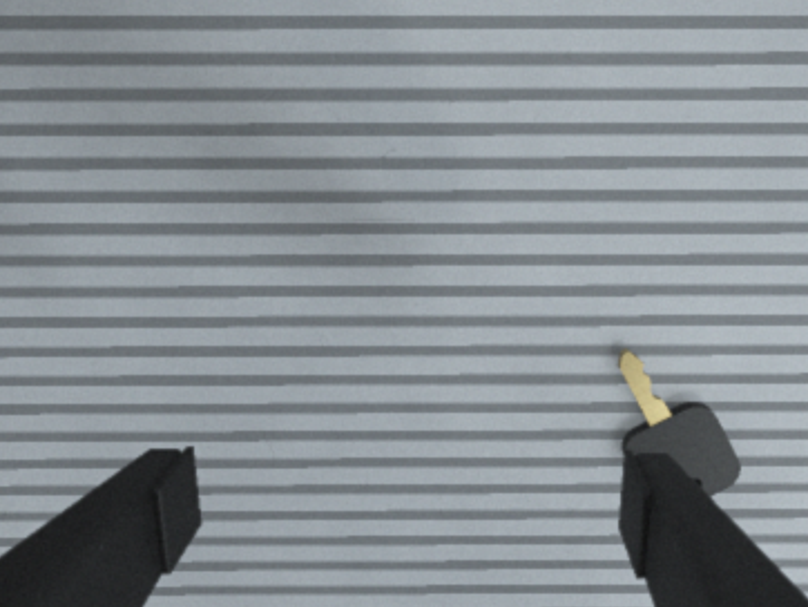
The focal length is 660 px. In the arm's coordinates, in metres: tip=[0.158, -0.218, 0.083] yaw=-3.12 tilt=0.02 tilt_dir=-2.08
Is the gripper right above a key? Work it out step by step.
Key: at (679, 431)
Going straight down, the gripper lands at: (425, 369)
Gap right in the image ≈ 0.069 m
Gap up in the image ≈ -0.016 m
Image right, in the arm's axes = (cos(yaw), sin(yaw)) = (cos(-3.12), sin(-3.12)) = (-1.000, -0.022)
Image up, in the arm's axes = (-sin(yaw), cos(yaw)) = (0.022, -1.000)
Move = gap right * image right + gap up * image up = 0.069 * (-1.000, -0.022) + (-0.016) * (0.022, -1.000) = (-0.069, 0.014) m
Target = tip + move = (0.158, -0.218) + (-0.069, 0.014) = (0.089, -0.204) m
Length of the move = sqrt((-0.069)^2 + 0.014^2) = 0.070 m
Lined up (within 0.02 m)? 0.070 >= 0.02, so no
